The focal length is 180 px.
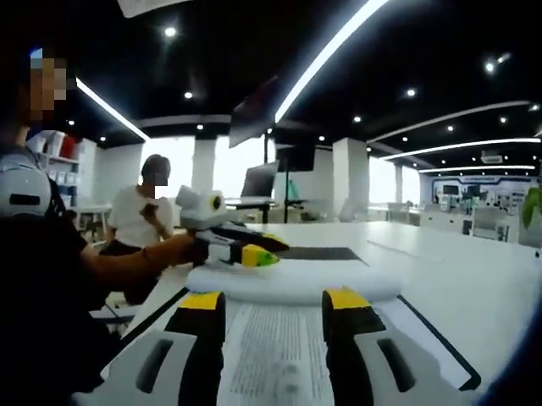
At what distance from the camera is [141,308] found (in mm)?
149

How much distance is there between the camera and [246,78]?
237.4cm

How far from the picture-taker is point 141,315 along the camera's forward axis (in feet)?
0.448

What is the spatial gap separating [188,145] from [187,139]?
0.189 meters

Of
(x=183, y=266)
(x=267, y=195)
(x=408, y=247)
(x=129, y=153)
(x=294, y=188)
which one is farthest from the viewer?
(x=129, y=153)

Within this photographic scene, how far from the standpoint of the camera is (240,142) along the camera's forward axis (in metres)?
1.174

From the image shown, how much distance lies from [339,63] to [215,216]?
2.891 metres

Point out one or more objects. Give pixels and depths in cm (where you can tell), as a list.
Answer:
- curled-over page (288,283): 21.4 cm
- printed page (275,347): 12.8 cm
- long white table (457,271)
- seated person (144,211)

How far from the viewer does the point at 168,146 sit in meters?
4.124

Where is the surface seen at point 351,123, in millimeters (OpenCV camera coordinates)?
(1869, -2055, 3655)

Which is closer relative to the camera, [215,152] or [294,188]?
[294,188]

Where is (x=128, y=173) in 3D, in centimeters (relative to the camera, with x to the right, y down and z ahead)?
(-414.6, -102.7, 381.2)

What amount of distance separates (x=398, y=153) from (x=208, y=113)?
5.577 meters

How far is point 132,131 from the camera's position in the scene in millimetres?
3378

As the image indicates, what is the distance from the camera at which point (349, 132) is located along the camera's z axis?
4.080 m

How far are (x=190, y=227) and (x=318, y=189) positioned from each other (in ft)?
15.820

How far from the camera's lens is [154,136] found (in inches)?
155.96

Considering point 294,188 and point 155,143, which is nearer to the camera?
point 294,188
